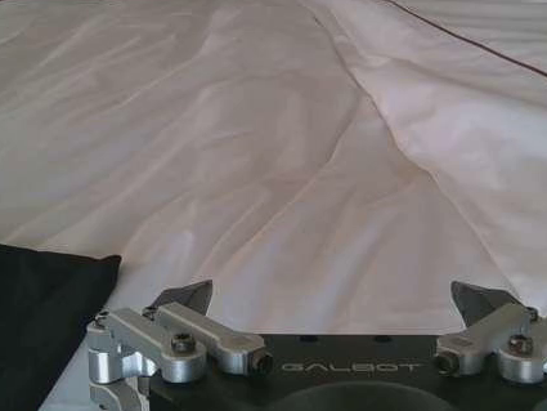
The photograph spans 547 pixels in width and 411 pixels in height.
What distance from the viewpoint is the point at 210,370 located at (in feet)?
0.419

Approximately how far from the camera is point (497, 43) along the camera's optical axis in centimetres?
56.4

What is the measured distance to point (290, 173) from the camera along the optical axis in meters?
0.491

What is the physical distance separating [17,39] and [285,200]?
2.660 feet

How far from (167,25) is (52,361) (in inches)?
34.58

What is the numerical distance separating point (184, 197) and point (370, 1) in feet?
1.936

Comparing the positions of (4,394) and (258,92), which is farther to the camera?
(258,92)

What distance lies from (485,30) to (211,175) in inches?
15.49

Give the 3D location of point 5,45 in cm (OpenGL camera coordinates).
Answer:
(-48.9, 29.4, -93.9)

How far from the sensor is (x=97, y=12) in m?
1.206

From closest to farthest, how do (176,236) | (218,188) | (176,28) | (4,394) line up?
(4,394)
(176,236)
(218,188)
(176,28)

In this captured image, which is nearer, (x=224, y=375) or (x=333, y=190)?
(x=224, y=375)

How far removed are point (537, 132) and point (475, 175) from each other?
0.062m

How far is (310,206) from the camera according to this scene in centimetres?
42.1

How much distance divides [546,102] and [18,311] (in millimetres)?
446

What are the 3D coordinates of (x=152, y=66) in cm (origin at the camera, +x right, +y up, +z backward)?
(-19.2, 22.3, -80.8)

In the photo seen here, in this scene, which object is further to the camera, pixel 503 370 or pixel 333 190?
pixel 333 190

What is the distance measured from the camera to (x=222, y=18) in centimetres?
106.6

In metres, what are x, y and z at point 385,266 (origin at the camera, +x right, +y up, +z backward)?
(0.082, -0.044, -0.365)

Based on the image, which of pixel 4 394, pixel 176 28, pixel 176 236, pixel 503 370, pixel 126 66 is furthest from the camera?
pixel 176 28

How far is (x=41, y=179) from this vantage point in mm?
522

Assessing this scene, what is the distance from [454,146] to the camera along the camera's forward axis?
46.8 centimetres

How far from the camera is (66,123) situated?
626 millimetres
